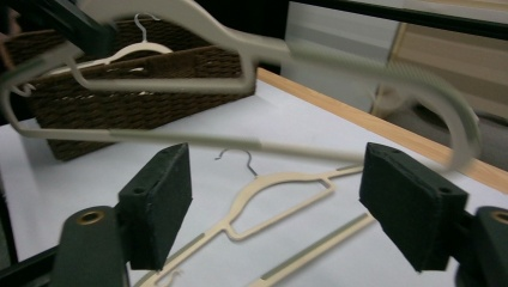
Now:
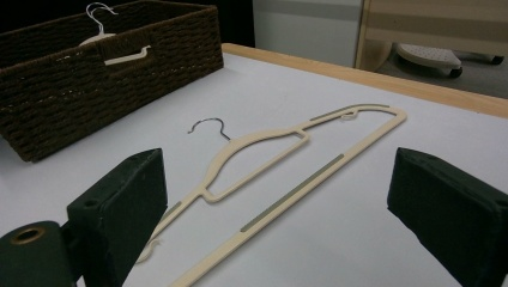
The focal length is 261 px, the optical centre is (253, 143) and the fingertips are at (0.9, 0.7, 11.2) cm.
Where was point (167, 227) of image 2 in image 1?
[189, 258]
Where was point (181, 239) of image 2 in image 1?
[201, 274]
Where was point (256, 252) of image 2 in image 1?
out of view
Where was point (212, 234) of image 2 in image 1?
[233, 275]
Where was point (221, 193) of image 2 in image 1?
[244, 232]
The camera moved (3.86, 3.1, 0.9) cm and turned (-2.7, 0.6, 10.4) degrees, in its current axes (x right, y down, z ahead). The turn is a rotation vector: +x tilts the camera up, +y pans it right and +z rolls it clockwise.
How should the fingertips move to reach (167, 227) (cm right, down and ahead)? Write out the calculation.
Match in image 1: (189, 258)
Lens distortion: small
With the camera's turn undone = (189, 258) rotated by (2.7, -0.6, -10.4) degrees = (208, 254)
Shift in x = 208 - 167 = 41 px
Pixels from centre = 208 - 253 = -45 px
Depth = (focal length * move right - pixels from centre * move ahead) / shift = (261 * 3.86 - (-45) * 0.9) / 41 = (1007.46 - (-40.5)) / 41 = 1047.96 / 41 = 25.6 cm
Right of the camera = (x - centre x) * depth / focal length = (167 - 253) * 25.6 / 261 = -8.4 cm
Down from the camera = (y - centre y) * depth / focal length = (227 - 143) * 25.6 / 261 = 8.2 cm
Offset = (right, down, depth) - fingertips = (-8.4, 8.2, 25.6) - (0.9, 0.7, 11.2) = (-9.3, 7.5, 14.4) cm
Between the fingers? no
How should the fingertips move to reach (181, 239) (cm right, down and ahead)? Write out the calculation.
Match in image 1: (201, 274)
Lens distortion: small
With the camera's turn undone = (201, 274) rotated by (2.7, -0.6, -10.4) degrees = (222, 266)
Shift in x = 222 - 181 = 41 px
Pixels from centre = 222 - 253 = -31 px
Depth = (focal length * move right - pixels from centre * move ahead) / shift = (261 * 3.86 - (-31) * 0.9) / 41 = (1007.46 - (-27.9)) / 41 = 1035.36 / 41 = 25.3 cm
Right of the camera ~ -7.0 cm
Down from the camera ~ 9.5 cm
Offset = (right, down, depth) - fingertips = (-7.0, 9.5, 25.3) - (0.9, 0.7, 11.2) = (-7.9, 8.8, 14.1) cm
Between the fingers? no
